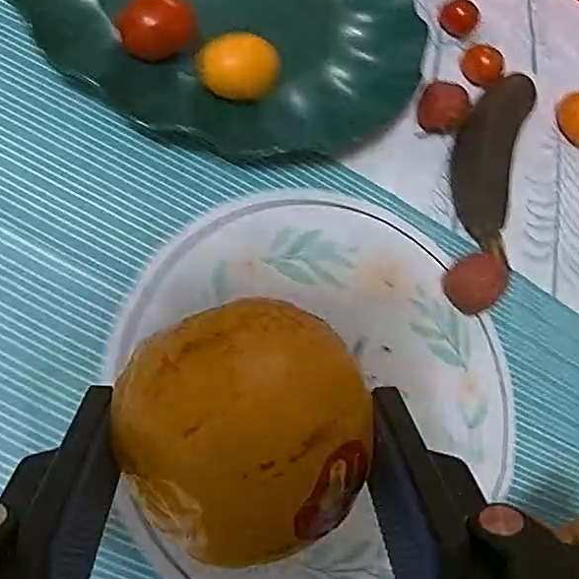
Is the list [the sticker at column 333, row 490, the small orange at column 237, row 63] already sorted by image x from smallest to largest, with x growing rightward? -> no
Which of the dark banana at column 487, row 154 or the small orange at column 237, row 63 would come nearer the other if slid rightward in the camera's view? -> the small orange
Would a right-to-left scan of this photo reach the dark banana at column 487, row 154 before the sticker at column 333, row 490? -> yes
If the camera faces along -z, as in OpenGL, which would have the larger z coordinate, the small orange at column 237, row 63 or the sticker at column 333, row 490? -> the sticker
If a hook dragged the white floral plate at column 474, row 400 horizontally until it reached the nearer side edge of the picture, would it move left or right? -> right
If the rule is 'grab the sticker at column 333, row 490 unless it is farther from the camera than the tomato at column 155, row 24', should the sticker at column 333, row 490 be grabbed? -> yes
